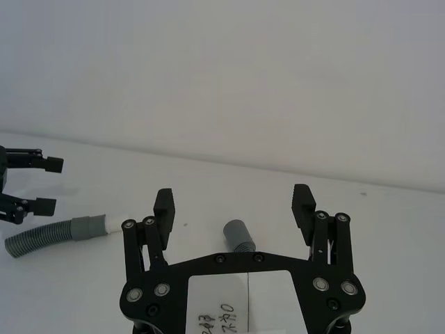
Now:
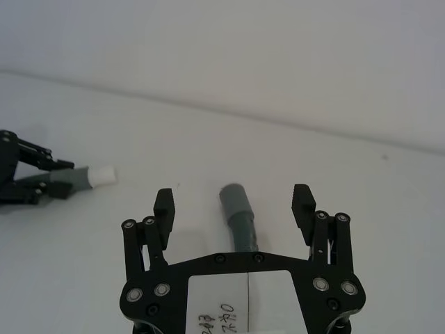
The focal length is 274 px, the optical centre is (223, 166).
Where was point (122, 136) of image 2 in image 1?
[131, 187]
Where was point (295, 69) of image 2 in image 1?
[278, 124]
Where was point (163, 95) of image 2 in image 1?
[164, 151]
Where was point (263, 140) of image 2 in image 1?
[256, 184]
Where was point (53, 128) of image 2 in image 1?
[67, 183]
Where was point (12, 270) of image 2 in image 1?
[38, 311]
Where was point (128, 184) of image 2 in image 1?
hidden
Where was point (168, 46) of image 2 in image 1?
[170, 110]
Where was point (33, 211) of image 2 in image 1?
[54, 256]
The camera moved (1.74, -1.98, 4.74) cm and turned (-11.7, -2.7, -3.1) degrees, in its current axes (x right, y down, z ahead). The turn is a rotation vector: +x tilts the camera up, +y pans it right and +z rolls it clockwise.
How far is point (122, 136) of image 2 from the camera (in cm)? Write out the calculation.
In image 1: (131, 187)
Lens distortion: small
With the camera's turn undone = (131, 187) rotated by (11.7, 2.7, 3.1) degrees = (145, 126)
Shift in x = 145 - 122 = 23 px
Pixels from centre = 145 - 223 = -78 px
Depth = (focal length * move right - pixels from centre * move ahead) / shift = (274 * 1.74 - (-78) * 4.74) / 23 = (476.76 - (-369.72)) / 23 = 846.48 / 23 = 36.8 cm
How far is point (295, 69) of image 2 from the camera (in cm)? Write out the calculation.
In image 1: (278, 124)
Lens distortion: small
With the camera's turn undone = (278, 124) rotated by (11.7, 2.7, 3.1) degrees = (299, 67)
Shift in x = 299 - 295 = 4 px, too small to triangulate
Estimated depth: about 35.5 cm
